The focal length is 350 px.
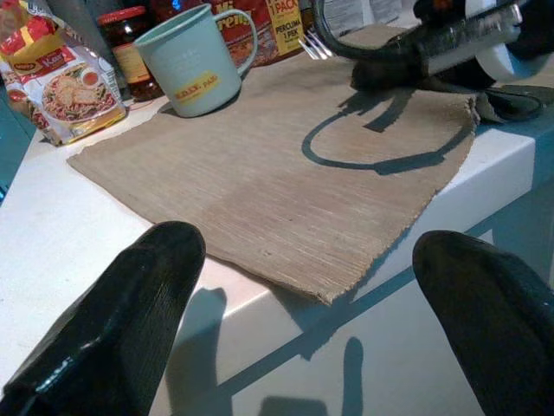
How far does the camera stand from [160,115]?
39.3 cm

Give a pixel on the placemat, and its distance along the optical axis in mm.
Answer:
(259, 198), 197 mm

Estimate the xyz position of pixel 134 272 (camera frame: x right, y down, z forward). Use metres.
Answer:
(-0.028, 0.012, 0.068)

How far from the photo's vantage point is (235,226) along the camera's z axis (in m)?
0.180

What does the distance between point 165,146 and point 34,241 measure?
0.125m

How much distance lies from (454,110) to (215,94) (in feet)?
0.707

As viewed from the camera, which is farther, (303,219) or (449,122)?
(449,122)

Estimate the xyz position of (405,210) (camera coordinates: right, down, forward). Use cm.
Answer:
(5.5, 0.1, 15.9)

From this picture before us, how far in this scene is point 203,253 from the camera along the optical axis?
0.102 m

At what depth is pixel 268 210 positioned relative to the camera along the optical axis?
185mm

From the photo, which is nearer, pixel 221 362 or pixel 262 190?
pixel 221 362

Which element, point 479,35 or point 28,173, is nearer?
point 479,35

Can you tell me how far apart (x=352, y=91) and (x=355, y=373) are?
0.221m

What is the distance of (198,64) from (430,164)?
236 millimetres

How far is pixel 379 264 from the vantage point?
0.160m

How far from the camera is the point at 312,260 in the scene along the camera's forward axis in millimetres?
146

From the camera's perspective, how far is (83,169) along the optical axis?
313 mm

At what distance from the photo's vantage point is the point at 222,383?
0.479ft
